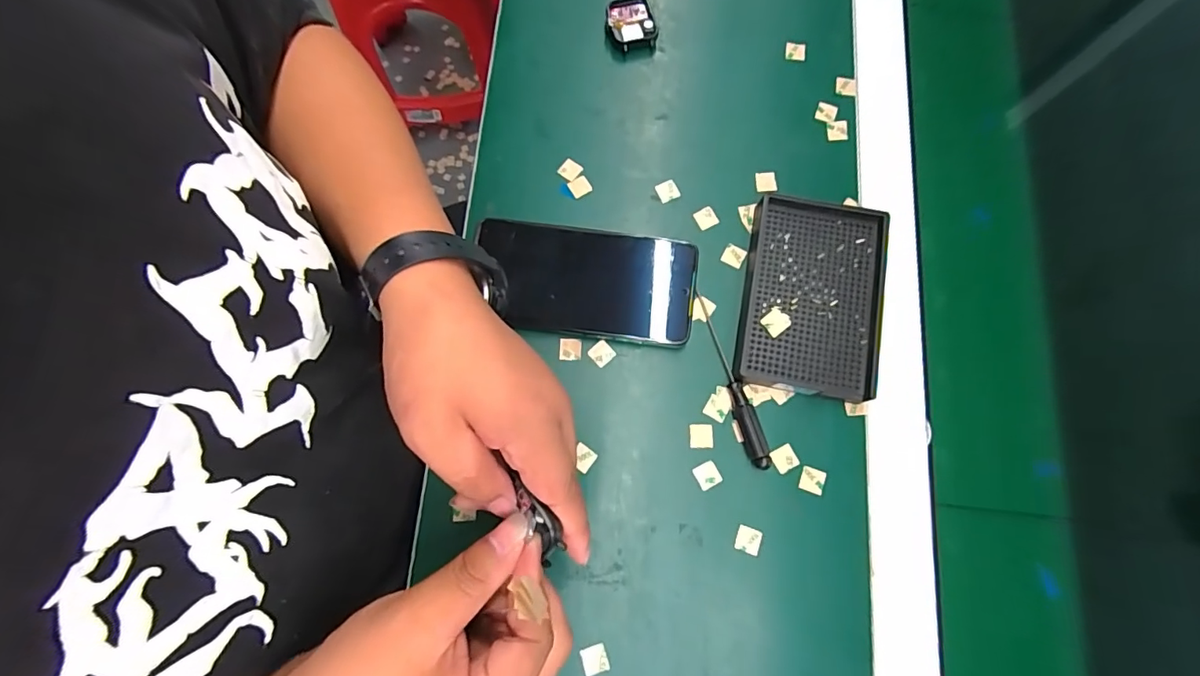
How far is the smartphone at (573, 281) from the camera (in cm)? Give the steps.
Edges: (476, 239), (698, 265)
True span across the view: about 16.0 cm
Span in the image = sqrt((698 - 476)^2 + (265 - 239)^2) = 224 px
Focal length: about 500 px
Distance = focal length * true span / span in the image = 500 * 16.0 / 224 = 35.7 cm
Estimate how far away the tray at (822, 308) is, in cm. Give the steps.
Edges: (828, 203), (801, 393)
True span across the view: about 13.7 cm
Span in the image = sqrt((828 - 801)^2 + (393 - 203)^2) = 192 px
Distance = focal length * true span / span in the image = 500 * 13.7 / 192 = 35.7 cm
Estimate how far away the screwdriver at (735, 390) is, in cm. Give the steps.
Edges: (700, 293), (764, 469)
True span across the view: about 13.0 cm
Span in the image = sqrt((764 - 700)^2 + (469 - 293)^2) = 187 px
Distance = focal length * true span / span in the image = 500 * 13.0 / 187 = 34.8 cm
